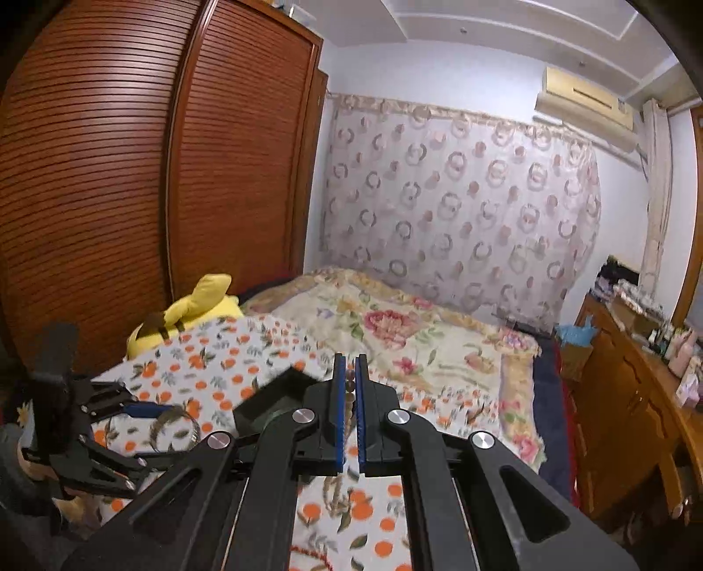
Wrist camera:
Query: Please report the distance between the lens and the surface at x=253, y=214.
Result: 1155 mm
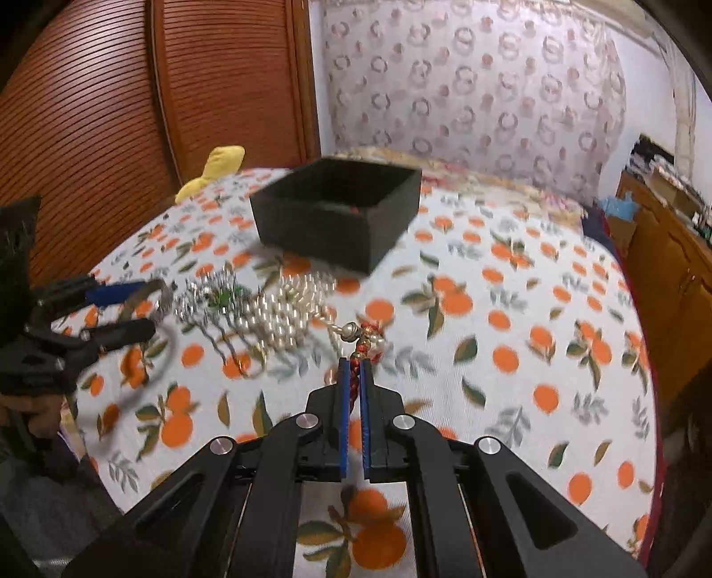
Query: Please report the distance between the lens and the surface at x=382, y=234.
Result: 221 mm
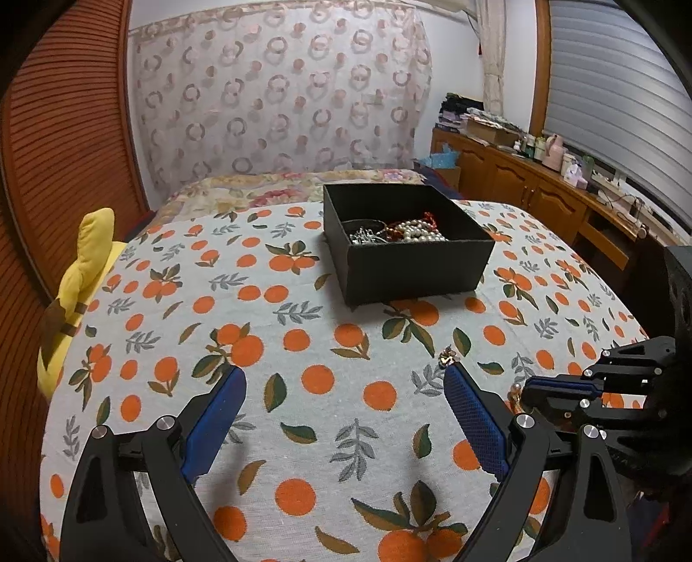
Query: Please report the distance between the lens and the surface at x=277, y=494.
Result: 107 mm
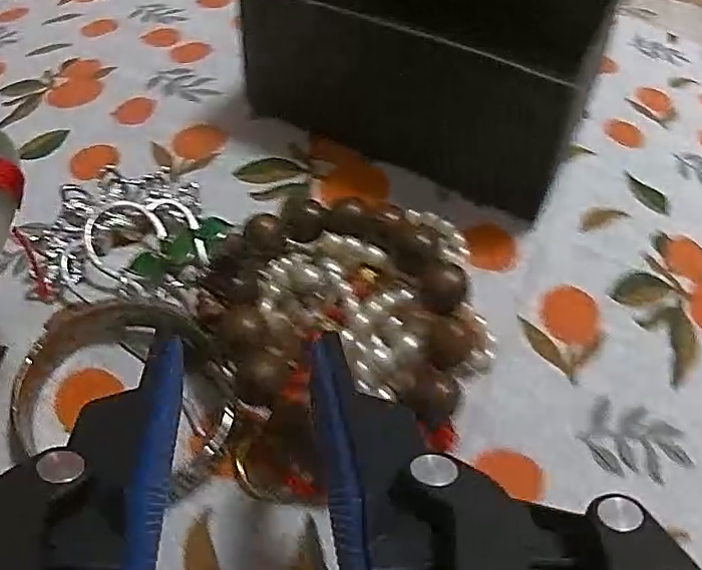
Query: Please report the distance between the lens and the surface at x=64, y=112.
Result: 244 mm
